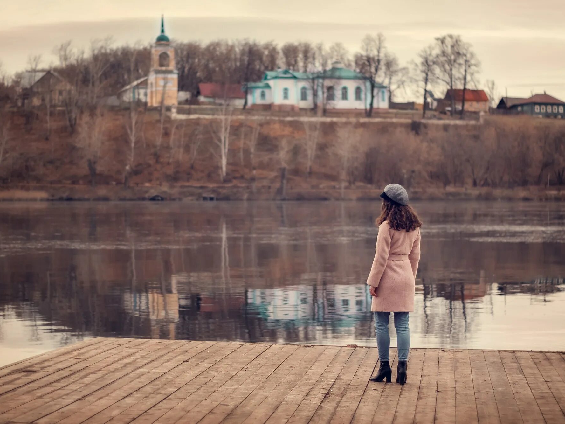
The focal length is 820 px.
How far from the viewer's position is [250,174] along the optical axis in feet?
219

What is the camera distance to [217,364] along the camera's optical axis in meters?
7.75

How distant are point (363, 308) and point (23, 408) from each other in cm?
809

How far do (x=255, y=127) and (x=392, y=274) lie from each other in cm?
6815

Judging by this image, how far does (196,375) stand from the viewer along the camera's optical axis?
24.0 feet

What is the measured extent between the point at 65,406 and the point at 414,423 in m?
2.64

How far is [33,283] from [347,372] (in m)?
11.4

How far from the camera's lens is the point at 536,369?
7511 millimetres

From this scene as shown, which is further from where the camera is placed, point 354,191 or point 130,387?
point 354,191

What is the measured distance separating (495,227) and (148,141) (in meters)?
45.3

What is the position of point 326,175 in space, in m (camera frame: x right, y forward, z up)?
(3.62, 68.07, 3.06)

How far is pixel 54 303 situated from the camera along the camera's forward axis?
14496mm

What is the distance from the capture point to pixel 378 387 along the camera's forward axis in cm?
684

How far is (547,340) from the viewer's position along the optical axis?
11.1m

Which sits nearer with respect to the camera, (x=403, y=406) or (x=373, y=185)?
(x=403, y=406)

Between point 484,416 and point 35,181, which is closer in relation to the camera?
point 484,416

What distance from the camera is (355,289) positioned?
52.3ft

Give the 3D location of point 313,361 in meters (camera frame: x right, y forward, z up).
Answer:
(0.30, 7.85, -1.43)

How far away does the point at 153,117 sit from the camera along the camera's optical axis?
7715 centimetres

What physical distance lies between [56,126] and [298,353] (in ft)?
235

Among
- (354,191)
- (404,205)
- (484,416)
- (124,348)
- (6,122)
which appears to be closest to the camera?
(484,416)

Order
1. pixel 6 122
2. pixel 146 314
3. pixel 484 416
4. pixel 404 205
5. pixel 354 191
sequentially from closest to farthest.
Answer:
1. pixel 484 416
2. pixel 404 205
3. pixel 146 314
4. pixel 354 191
5. pixel 6 122

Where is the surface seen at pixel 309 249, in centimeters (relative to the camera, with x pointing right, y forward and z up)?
(80, 2391, -109)
